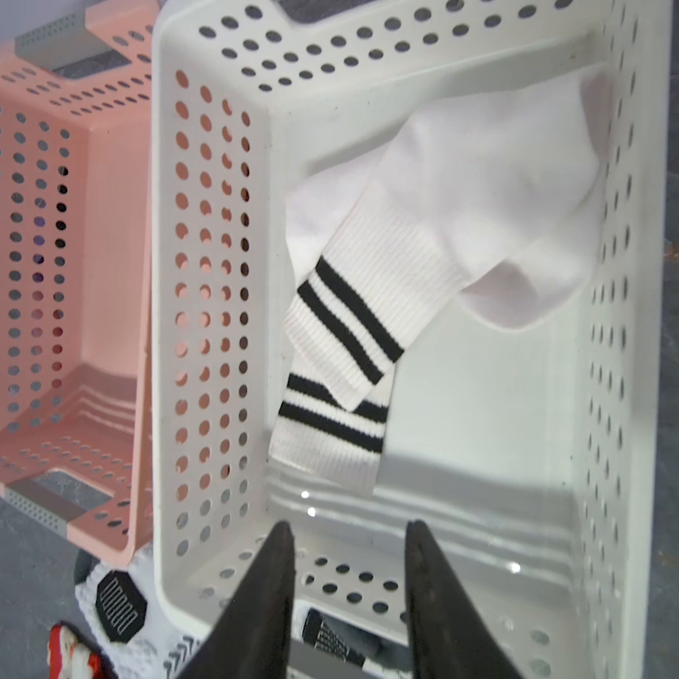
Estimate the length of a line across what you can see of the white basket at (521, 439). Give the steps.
Real span ≈ 20.8 cm
Edge pixels: (153, 334), (658, 339)
Span in pixels = √((658 - 153)² + (339 - 334)²) = 505 px
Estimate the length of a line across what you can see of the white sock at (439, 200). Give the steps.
Real span ≈ 7.7 cm
Edge pixels: (389, 144), (497, 264)
Span in pixels = √((497 - 389)² + (264 - 144)²) = 161 px
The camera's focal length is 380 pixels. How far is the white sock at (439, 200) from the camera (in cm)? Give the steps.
Distance = focal length × real span / span in pixels = 380 × 7.7 / 161 = 18.2 cm
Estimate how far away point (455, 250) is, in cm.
17.7
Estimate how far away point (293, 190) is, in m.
0.221
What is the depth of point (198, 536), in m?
0.219
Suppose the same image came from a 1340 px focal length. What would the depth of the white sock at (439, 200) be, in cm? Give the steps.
Distance = focal length × real span / span in pixels = 1340 × 7.7 / 161 = 64.1 cm
